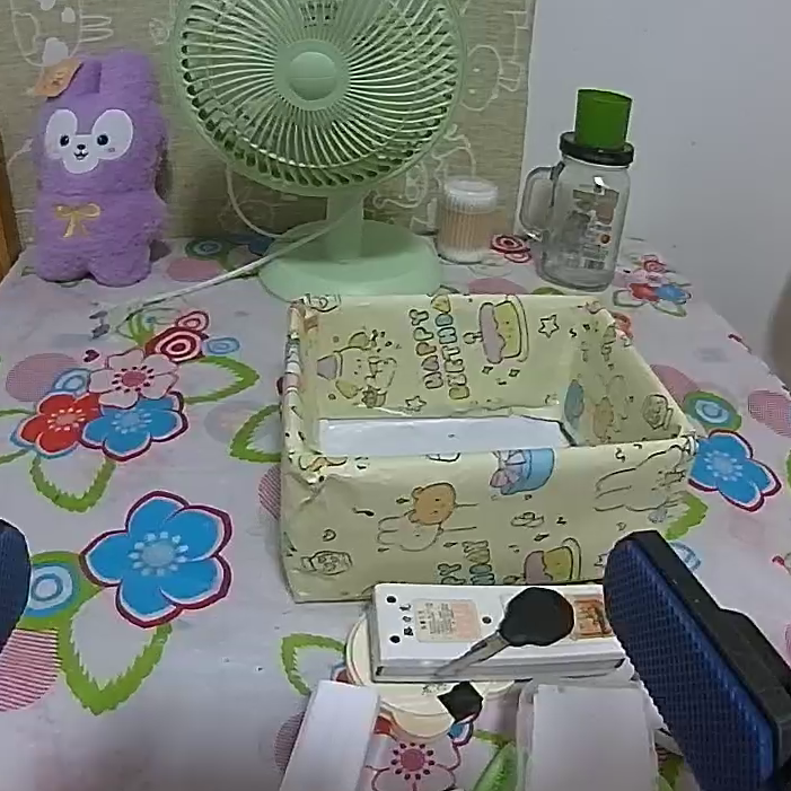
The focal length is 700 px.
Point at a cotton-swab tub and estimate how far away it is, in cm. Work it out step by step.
Pixel: (469, 214)
Endpoints: (438, 218), (506, 224)
Span in pixels = √((506 − 438)² + (224 − 218)²) = 68 px
Physical span ≈ 7.0 cm
Depth = focal length × physical span / span in pixels = 700 × 7.0 / 68 = 72.1 cm
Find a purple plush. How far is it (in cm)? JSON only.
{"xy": [90, 169], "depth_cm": 60.4}
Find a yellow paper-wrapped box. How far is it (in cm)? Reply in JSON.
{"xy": [475, 454], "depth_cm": 28.6}
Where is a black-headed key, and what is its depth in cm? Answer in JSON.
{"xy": [530, 622], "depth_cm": 28.5}
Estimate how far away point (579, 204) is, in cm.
60.3
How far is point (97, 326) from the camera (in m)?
0.580
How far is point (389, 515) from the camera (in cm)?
29.2
